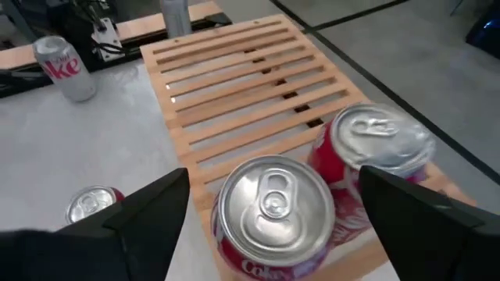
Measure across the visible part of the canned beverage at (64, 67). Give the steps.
Real size ≈ 6.7 cm
Edge pixels: (50, 77), (80, 57)
Size in the image = √((80 − 50)² + (77 − 57)²) = 36 px
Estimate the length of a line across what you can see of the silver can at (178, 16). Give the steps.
Real size ≈ 5.4 cm
Edge pixels: (164, 19), (189, 15)
Size in the image = √((189 − 164)² + (19 − 15)²) = 25 px
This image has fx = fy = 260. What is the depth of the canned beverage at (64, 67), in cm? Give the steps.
Depth = focal length × real size / size in the image = 260 × 6.7 / 36 = 48.4 cm
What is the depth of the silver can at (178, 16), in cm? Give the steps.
Depth = focal length × real size / size in the image = 260 × 5.4 / 25 = 56.2 cm
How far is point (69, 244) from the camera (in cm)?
4.5
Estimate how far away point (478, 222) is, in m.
0.064
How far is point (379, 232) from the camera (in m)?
0.093
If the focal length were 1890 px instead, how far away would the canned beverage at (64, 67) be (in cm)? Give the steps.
Depth = focal length × real size / size in the image = 1890 × 6.7 / 36 = 351.8 cm
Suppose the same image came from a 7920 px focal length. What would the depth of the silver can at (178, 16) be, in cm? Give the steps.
Depth = focal length × real size / size in the image = 7920 × 5.4 / 25 = 1710.7 cm
